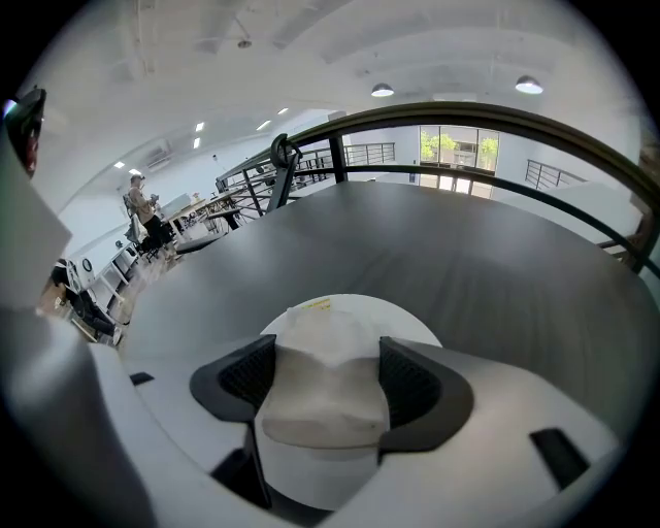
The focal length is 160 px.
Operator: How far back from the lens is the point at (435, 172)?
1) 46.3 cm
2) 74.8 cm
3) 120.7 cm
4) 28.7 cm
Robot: 1) 46.3 cm
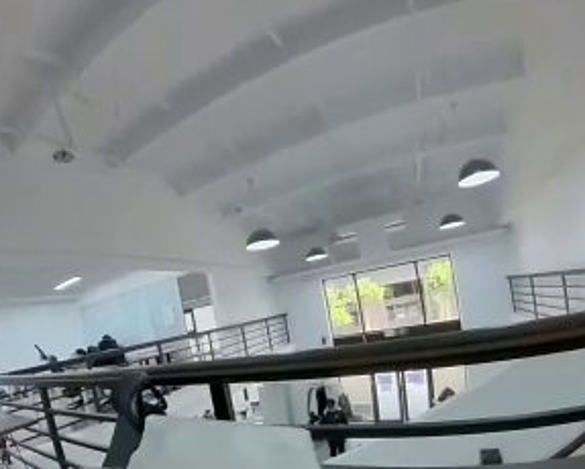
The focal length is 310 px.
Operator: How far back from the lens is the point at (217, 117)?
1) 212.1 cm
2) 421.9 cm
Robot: 2) 421.9 cm
